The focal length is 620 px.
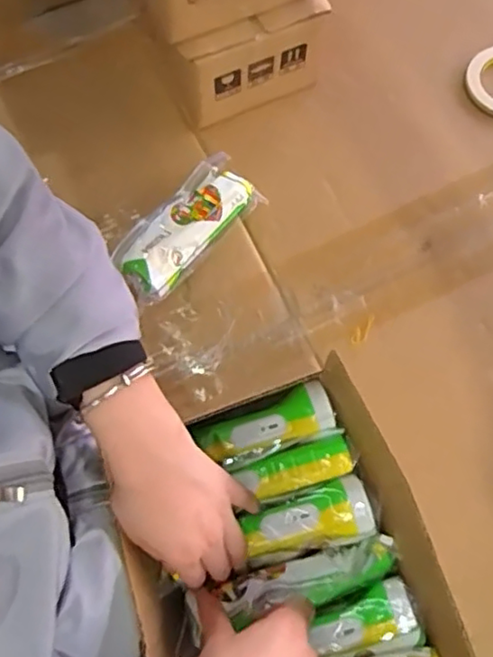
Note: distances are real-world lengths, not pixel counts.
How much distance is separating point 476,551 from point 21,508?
0.46 meters

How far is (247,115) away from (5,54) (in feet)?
1.11

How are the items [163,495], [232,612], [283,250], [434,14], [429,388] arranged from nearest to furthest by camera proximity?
[163,495] < [232,612] < [429,388] < [283,250] < [434,14]

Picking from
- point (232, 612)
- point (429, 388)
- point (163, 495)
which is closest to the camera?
point (163, 495)

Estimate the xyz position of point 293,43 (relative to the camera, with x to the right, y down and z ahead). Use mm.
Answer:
(54, -326, 700)

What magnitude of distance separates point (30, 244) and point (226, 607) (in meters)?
0.30

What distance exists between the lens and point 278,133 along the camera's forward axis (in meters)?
0.76

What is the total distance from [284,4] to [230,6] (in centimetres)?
6.6

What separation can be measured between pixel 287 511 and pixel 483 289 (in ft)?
1.12

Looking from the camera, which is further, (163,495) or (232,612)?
(232,612)

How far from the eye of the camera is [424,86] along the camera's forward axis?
777mm

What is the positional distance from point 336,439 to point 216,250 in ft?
0.90

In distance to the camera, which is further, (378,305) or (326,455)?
(378,305)

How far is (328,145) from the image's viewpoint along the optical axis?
76.3 cm

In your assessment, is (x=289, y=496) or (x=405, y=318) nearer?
(x=289, y=496)

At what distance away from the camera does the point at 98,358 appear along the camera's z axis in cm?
38.0

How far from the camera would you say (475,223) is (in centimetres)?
71.1

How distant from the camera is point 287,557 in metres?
0.50

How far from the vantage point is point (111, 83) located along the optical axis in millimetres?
801

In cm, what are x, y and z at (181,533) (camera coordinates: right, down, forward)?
(-4.4, 13.8, 42.1)

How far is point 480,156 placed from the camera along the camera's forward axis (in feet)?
2.44

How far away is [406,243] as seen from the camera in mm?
706

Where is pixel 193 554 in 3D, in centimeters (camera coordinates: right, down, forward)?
(-3.7, 15.5, 43.2)
